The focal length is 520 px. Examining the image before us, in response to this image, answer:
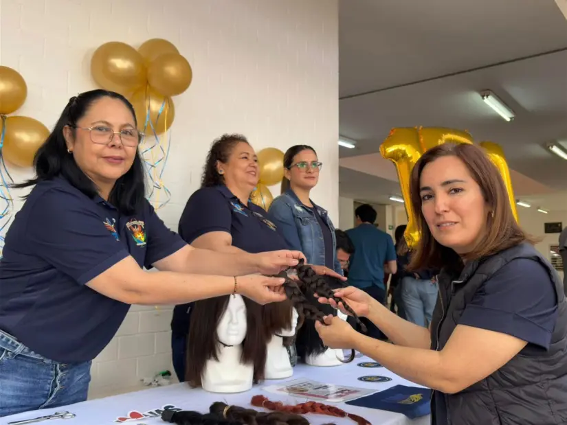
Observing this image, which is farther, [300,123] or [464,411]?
[300,123]

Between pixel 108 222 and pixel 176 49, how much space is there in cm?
161

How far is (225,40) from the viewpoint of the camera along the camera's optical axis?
3.29 m

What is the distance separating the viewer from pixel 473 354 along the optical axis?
1.11 metres

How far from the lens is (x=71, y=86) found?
2467mm

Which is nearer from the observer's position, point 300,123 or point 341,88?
point 300,123

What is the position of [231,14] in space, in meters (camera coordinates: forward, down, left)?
(3.37, -1.28, 0.33)

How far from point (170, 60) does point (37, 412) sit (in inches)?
67.8

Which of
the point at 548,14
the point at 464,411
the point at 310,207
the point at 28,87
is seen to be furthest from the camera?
the point at 548,14

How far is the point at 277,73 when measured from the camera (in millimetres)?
3703

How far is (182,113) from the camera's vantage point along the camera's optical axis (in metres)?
2.98

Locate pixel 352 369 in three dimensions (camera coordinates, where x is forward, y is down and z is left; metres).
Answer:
(2.10, 0.63, -0.28)

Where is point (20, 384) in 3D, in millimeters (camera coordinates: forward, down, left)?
(1408, 468, 713)

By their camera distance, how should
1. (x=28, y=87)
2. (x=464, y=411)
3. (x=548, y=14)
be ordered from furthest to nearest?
(x=548, y=14) → (x=28, y=87) → (x=464, y=411)

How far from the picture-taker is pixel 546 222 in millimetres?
17547

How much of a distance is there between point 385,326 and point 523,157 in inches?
363

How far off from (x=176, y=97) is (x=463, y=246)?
210 cm

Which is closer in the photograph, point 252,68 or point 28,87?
point 28,87

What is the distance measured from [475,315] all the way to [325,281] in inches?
22.5

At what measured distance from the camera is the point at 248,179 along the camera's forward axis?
241 cm

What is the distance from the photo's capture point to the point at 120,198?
61.8 inches

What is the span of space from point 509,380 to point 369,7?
3778mm

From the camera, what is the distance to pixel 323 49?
165 inches
